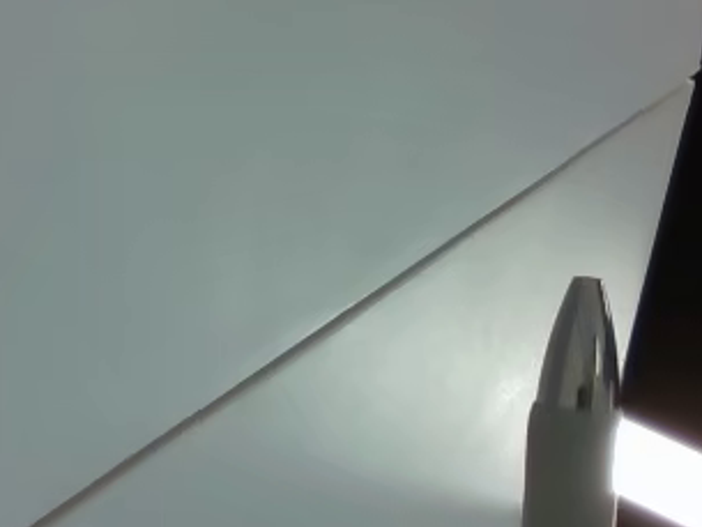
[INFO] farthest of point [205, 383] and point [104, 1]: point [205, 383]
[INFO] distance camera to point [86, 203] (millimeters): 509
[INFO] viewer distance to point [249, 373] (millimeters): 655
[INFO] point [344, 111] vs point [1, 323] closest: point [1, 323]
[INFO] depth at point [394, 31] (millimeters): 635
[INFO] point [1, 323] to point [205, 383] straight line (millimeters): 146
